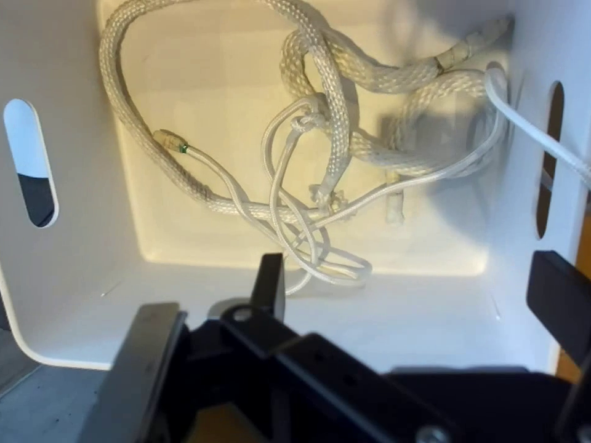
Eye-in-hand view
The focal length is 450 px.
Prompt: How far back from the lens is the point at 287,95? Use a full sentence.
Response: The distance between the camera and the point at 287,95 comes out to 403 mm.

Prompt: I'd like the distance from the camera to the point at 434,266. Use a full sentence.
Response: The point at 434,266 lies at roughly 415 mm from the camera.

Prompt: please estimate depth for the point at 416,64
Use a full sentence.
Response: In camera coordinates, the point at 416,64 has a depth of 356 mm.

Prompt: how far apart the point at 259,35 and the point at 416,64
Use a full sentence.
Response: The 3D distance between the point at 259,35 and the point at 416,64 comes to 139 mm.

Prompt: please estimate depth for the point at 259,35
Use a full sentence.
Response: The distance between the camera and the point at 259,35 comes out to 396 mm.

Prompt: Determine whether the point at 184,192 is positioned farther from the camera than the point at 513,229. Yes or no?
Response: yes

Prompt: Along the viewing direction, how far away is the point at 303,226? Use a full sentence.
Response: The camera sees the point at 303,226 at a depth of 427 mm.

